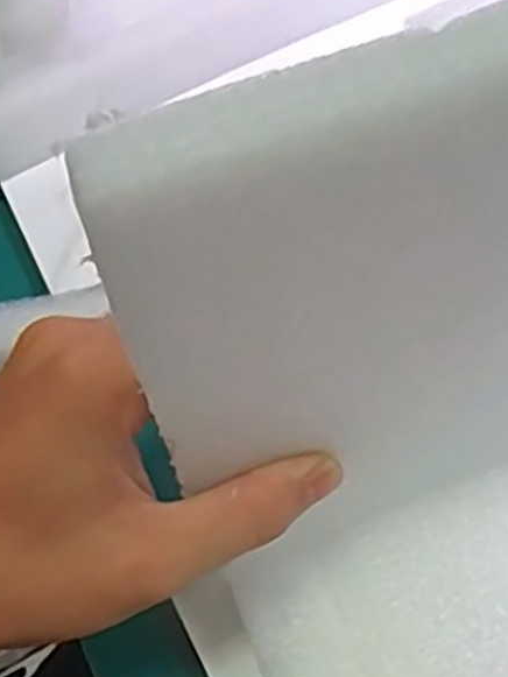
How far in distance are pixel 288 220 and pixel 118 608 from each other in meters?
0.12

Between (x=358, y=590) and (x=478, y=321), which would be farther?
(x=358, y=590)

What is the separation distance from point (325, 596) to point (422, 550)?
0.112 ft

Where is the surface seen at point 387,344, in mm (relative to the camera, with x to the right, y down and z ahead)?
(33, 2, 233)

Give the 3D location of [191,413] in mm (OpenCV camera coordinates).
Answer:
(-15, 18, 224)

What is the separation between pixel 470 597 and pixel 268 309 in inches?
5.46

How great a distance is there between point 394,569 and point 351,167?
163mm

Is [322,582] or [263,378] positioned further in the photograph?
[322,582]

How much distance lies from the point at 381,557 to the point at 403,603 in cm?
1.6

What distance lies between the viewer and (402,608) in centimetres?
28.6

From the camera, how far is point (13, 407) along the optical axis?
0.769 feet

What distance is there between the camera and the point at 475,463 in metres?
0.31

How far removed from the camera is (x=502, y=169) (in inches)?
7.42

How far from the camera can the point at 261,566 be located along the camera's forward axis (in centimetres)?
29.3

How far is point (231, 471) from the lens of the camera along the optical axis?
25.3 centimetres

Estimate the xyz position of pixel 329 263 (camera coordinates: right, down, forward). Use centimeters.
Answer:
(1.6, -1.5, 19.4)

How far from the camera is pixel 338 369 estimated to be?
0.769 ft

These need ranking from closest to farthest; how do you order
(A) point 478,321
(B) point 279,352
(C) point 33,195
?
(B) point 279,352 < (A) point 478,321 < (C) point 33,195

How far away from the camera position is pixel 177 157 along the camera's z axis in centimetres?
15.3

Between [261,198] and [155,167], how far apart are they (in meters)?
0.02

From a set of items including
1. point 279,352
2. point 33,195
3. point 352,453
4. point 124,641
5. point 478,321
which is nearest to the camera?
point 279,352

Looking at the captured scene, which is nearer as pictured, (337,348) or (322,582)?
(337,348)

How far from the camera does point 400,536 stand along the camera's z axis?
298mm
